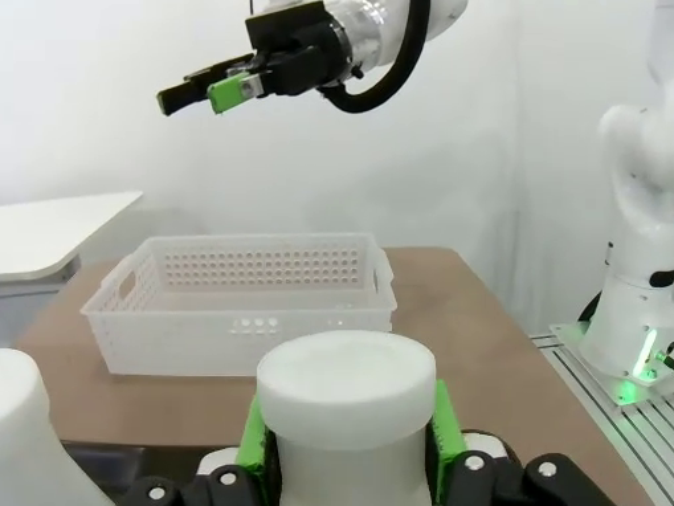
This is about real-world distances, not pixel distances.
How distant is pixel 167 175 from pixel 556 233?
1.225m

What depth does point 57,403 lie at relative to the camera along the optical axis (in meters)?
0.374

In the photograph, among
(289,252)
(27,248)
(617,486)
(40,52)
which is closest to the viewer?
(617,486)

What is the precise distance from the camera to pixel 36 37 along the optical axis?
1.220 meters

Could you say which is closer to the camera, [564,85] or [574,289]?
[564,85]

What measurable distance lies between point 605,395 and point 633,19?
1229mm

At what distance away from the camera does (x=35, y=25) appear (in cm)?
120.8

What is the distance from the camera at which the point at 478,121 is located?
1334 mm

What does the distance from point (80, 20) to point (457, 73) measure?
115.5 centimetres

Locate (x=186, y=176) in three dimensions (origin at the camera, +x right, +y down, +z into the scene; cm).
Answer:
(-45.0, -23.1, 137.8)

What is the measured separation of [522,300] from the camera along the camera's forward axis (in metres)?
1.515

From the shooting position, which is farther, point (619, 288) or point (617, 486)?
point (619, 288)

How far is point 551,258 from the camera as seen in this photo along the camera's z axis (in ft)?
4.789

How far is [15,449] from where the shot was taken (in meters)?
0.117

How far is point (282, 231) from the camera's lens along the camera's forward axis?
1.437m

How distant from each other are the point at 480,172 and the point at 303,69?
1103 millimetres

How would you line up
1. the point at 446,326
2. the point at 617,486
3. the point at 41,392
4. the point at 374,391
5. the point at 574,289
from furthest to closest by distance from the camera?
1. the point at 574,289
2. the point at 446,326
3. the point at 617,486
4. the point at 41,392
5. the point at 374,391

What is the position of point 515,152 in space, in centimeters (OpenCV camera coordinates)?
(53.9, -30.6, 136.5)

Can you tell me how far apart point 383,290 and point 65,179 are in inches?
52.16

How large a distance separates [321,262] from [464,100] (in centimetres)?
93.1

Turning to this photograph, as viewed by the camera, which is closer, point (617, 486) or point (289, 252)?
point (617, 486)

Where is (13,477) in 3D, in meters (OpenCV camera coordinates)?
(-0.104, 0.071, 0.117)

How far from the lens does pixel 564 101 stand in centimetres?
128.3
